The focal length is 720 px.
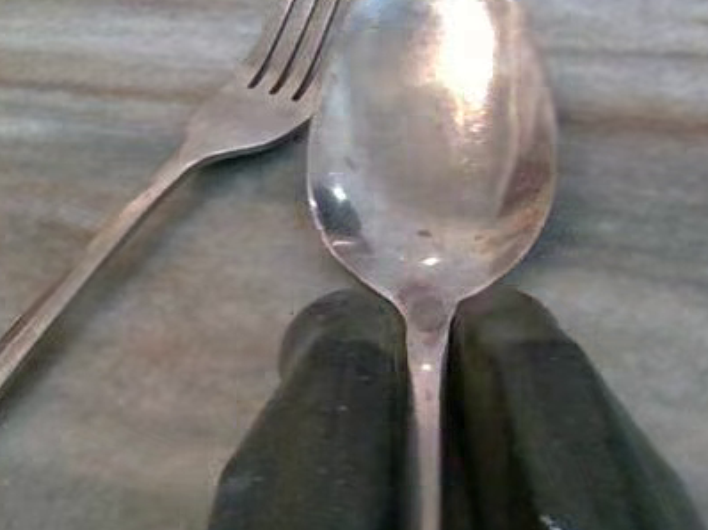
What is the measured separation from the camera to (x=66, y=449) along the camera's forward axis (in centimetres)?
10.2

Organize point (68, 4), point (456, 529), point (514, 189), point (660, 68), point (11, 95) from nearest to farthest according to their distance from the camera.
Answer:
point (456, 529)
point (514, 189)
point (660, 68)
point (11, 95)
point (68, 4)

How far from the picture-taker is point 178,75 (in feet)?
0.515

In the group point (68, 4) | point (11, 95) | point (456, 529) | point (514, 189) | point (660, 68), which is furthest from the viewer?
point (68, 4)

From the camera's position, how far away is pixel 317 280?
0.380 ft

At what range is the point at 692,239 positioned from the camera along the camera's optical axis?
0.361 feet

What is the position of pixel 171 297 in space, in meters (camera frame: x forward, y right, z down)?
(0.117, -0.030, 0.005)

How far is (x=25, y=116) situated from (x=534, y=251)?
113mm

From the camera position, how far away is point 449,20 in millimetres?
122

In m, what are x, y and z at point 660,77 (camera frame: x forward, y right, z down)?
(0.134, 0.058, -0.035)

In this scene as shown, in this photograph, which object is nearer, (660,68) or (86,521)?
(86,521)

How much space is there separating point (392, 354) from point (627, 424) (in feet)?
0.090

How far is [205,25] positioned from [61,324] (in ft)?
0.280

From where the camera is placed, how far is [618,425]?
0.231 ft

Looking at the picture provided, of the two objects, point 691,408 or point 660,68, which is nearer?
point 691,408

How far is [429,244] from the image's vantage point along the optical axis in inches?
4.45

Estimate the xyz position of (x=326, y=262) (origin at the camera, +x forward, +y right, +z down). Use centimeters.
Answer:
(11.8, -0.5, -0.1)

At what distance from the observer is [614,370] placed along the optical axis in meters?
0.098

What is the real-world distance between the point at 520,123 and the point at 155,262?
0.215 feet

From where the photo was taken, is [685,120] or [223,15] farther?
[223,15]

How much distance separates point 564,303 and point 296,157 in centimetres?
5.7

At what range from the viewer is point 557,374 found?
2.98 inches
